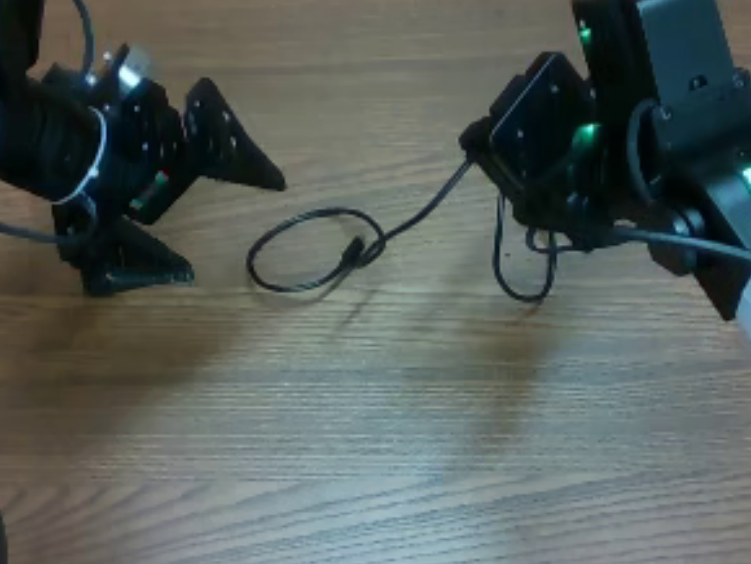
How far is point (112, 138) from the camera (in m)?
0.651
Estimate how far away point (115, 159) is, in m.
0.650
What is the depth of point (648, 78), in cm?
53.7
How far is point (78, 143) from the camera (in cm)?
63.5
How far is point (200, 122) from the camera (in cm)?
65.6
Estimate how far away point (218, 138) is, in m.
0.646
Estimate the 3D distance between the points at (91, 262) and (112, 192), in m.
0.070
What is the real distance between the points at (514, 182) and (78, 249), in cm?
24.9
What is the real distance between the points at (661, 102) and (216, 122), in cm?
24.8
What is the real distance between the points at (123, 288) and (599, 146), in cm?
29.6
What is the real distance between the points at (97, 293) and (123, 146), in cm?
9.8
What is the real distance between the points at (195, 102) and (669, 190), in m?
0.279
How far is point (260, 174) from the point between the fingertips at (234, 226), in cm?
6.2
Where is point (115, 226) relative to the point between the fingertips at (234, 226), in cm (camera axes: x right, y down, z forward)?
-7.4, 0.0, -0.3
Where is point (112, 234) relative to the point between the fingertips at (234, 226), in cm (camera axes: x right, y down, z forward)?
-7.6, 0.5, 0.0
